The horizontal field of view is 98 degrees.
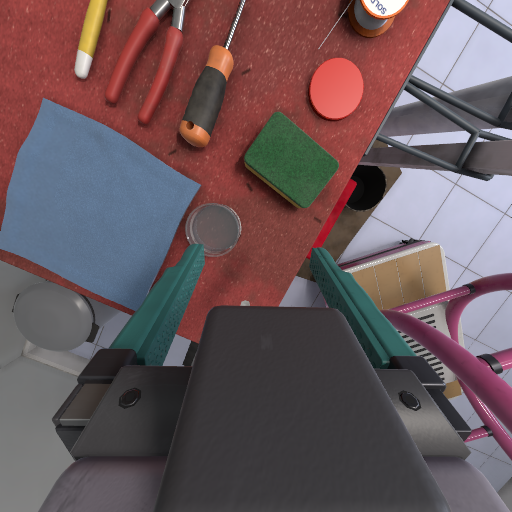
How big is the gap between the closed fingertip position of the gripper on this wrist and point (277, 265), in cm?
14.0

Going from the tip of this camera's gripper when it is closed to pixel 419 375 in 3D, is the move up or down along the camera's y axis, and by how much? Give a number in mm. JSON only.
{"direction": "down", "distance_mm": 38}

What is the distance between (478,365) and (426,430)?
0.497 m

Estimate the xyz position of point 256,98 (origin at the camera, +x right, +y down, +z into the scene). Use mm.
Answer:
(1, -188, 262)

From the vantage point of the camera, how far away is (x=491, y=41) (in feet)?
2.979

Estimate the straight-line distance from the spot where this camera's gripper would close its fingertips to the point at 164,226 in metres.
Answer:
0.172

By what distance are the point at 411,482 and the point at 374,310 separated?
0.280ft

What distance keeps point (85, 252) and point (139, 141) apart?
161 mm

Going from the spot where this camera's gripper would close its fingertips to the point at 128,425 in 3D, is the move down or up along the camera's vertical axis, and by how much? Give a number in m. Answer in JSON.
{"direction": "down", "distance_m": 0.036}

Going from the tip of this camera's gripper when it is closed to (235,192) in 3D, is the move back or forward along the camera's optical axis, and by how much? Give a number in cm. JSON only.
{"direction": "forward", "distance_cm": 11.5}

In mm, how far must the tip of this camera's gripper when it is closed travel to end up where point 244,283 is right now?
147

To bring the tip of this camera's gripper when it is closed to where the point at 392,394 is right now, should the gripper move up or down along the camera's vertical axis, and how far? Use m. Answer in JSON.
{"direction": "down", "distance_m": 0.035}

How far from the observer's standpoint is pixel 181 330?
12.68 inches

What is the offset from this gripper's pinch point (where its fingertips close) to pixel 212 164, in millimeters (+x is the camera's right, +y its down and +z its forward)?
(-56, -115, 107)

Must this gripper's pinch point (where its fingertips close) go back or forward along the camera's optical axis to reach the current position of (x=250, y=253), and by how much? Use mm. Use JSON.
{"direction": "forward", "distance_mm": 132}

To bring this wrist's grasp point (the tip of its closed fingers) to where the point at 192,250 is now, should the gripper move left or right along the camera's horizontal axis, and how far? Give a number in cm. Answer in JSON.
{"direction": "left", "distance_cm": 4.5}

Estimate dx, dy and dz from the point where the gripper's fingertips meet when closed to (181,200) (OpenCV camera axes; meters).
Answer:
(-0.096, -0.070, 0.110)

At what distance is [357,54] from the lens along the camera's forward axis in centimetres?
25.5

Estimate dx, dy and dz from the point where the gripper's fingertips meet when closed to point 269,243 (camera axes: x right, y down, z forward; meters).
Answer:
(0.017, -0.017, 0.130)

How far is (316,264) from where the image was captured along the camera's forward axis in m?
0.154
